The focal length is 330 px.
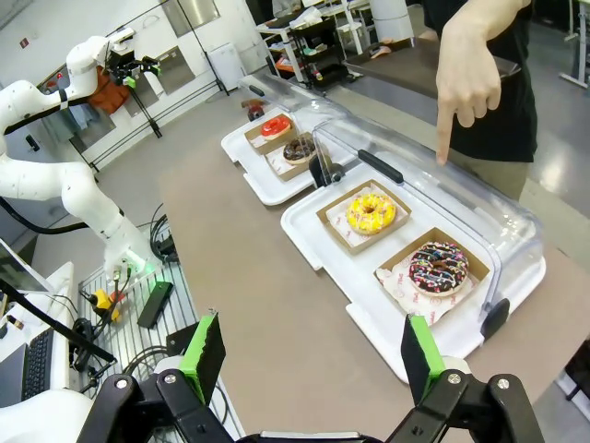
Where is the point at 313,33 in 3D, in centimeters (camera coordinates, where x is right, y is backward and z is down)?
(18.1, -300.0, -198.0)

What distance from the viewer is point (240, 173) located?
929 mm

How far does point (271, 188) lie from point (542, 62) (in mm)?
3267

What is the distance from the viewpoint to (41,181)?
2.277ft

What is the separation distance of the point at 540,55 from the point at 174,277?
12.208 feet

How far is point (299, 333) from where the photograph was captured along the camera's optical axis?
53.7 centimetres

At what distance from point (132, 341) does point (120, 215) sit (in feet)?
1.269

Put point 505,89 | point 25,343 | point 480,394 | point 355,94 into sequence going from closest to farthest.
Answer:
1. point 480,394
2. point 505,89
3. point 25,343
4. point 355,94

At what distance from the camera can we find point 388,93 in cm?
270.4

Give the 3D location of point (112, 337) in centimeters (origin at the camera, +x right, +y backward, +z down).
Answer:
(-55.5, -87.0, 32.9)

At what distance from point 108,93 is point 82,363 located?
349.2 centimetres

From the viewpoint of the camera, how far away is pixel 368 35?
3.291m

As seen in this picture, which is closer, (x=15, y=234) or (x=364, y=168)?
(x=364, y=168)

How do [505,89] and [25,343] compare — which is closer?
[505,89]

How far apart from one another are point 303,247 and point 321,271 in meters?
0.057

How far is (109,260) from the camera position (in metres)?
0.960

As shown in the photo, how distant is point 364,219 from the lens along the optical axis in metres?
0.613

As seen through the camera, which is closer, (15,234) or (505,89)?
(505,89)

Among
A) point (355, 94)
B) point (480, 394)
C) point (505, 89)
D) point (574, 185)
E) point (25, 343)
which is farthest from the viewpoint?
point (355, 94)

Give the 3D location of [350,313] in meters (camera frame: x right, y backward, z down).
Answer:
(0.085, -0.503, 0.131)

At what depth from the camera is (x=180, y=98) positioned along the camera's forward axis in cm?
392.7

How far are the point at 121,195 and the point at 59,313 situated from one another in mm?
2451

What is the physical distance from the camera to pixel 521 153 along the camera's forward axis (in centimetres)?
59.0
